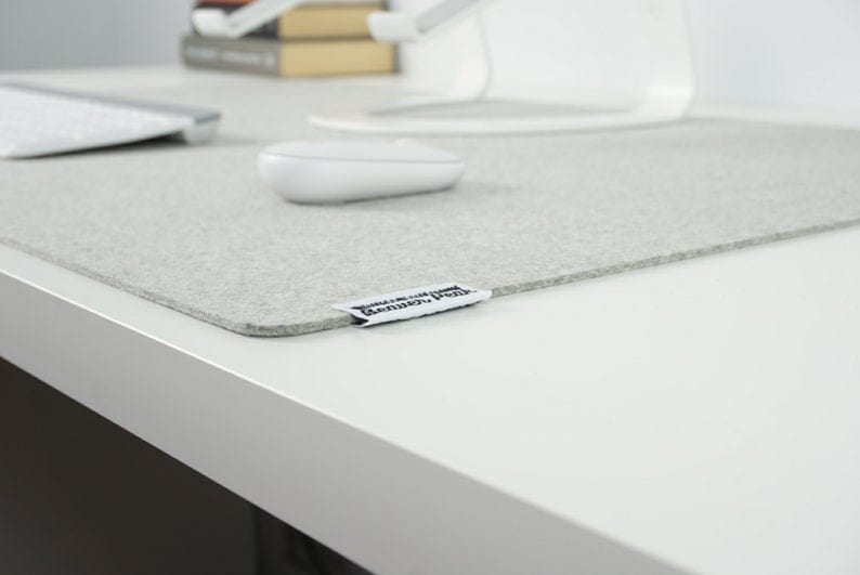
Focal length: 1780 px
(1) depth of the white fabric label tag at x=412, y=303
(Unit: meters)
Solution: 0.64 m
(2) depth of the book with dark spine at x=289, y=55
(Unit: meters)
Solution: 1.71 m
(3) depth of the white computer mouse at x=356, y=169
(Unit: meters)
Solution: 0.82 m
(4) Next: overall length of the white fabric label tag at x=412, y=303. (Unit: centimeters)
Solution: 6 cm
